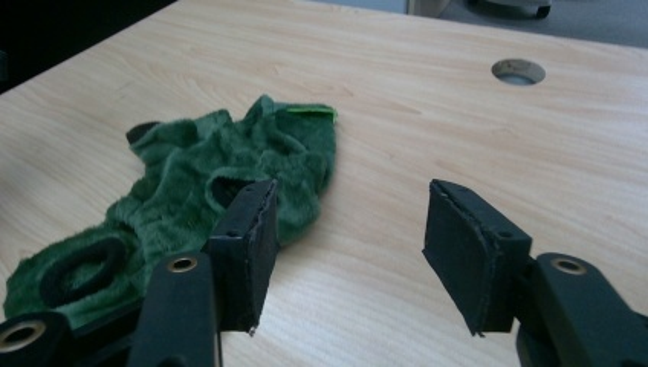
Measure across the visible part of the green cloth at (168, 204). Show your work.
Real size: about 23.6 cm
Opposite edges: (20, 263), (334, 139)
Size in the image = sqrt((334 - 20)^2 + (263 - 139)^2) = 338 px
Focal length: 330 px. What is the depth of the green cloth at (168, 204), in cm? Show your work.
Distance = focal length * real size / size in the image = 330 * 23.6 / 338 = 23.0 cm
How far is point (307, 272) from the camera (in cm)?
21.7
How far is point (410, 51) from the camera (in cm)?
38.1
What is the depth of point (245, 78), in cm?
38.2
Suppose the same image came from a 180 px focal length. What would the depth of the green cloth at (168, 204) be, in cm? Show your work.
Distance = focal length * real size / size in the image = 180 * 23.6 / 338 = 12.6 cm
